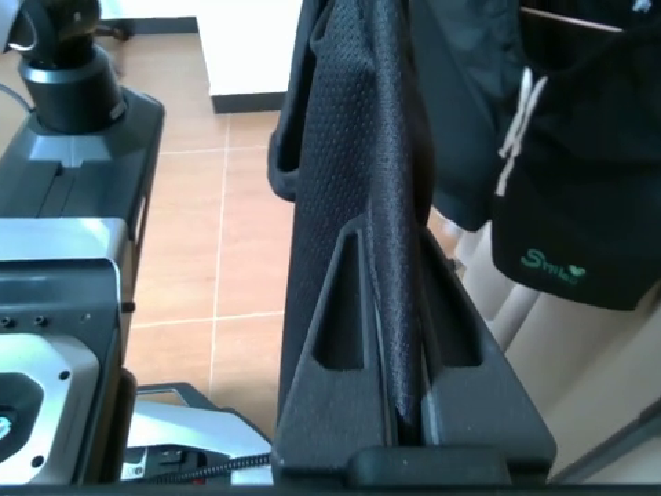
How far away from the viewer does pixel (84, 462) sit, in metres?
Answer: Around 0.327 m
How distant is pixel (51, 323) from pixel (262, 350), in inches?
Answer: Around 35.4 in
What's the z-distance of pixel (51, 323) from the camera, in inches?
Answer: Around 15.0 in
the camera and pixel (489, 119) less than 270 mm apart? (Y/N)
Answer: N
